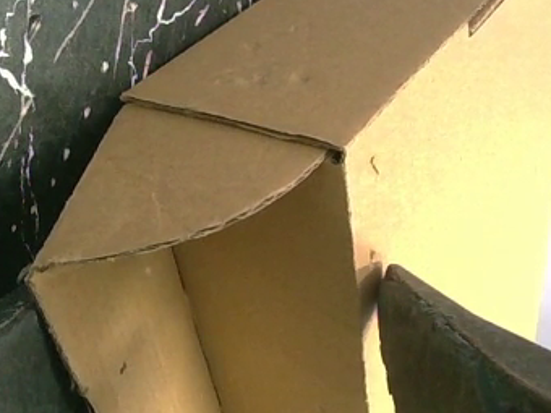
From the look of it, the spot at column 76, row 272 is 12 centimetres from the camera.
In this image, the depth of the spot at column 172, row 255 is roughly 16 centimetres.
Relative to the camera, the spot at column 396, row 214 sits at a depth of 14 centimetres.
In camera coordinates, the spot at column 488, row 209 has a depth of 21 centimetres.
The picture puts the spot at column 21, row 217 at a depth of 13 centimetres.
The spot at column 290, row 212 is at a depth of 13 centimetres.
The distance from the camera to the spot at column 333, row 131 comes out to 12 centimetres.
The segment joining the spot at column 172, row 255 and the spot at column 76, row 272 has a length of 4 centimetres.
